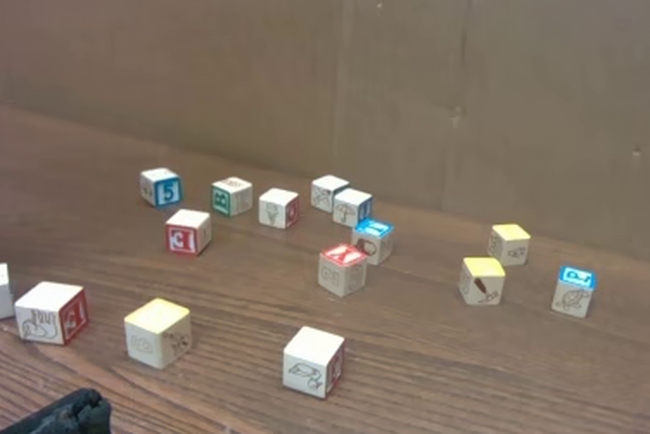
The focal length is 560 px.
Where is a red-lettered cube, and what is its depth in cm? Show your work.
Location: (191, 223)
Edges: (188, 210), (188, 255)
Size in pixels = 255 − 210 = 45 px
Actual size ≈ 4.1 cm
Distance from the camera = focal length × actual size ÷ size in pixels = 560 × 4.1 ÷ 45 = 51.0 cm
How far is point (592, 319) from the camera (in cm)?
48.2
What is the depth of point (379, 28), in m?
0.611
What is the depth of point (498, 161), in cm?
61.7
